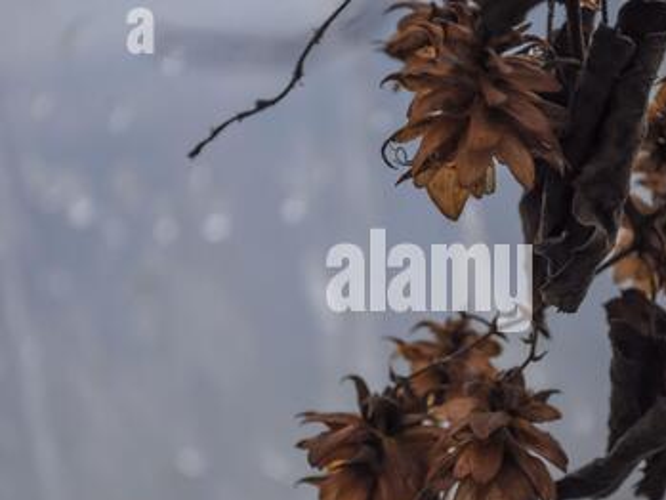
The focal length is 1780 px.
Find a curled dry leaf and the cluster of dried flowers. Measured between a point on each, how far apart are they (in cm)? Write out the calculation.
Curled dry leaf: pixel (657, 392), depth ≈ 35.2 cm
Cluster of dried flowers: pixel (441, 445), depth ≈ 34.3 cm
Gap in the image plane ≈ 4.4 cm
Depth gap = 35.2 - 34.3 = 0.9 cm
Total distance = √(gap in the image plane² + depth gap²) = √(4.4² + 0.9²) = 4.5 cm
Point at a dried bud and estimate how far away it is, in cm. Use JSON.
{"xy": [371, 460], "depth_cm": 35.3}
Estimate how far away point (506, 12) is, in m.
0.327
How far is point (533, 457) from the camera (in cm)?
33.5
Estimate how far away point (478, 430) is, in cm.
33.0
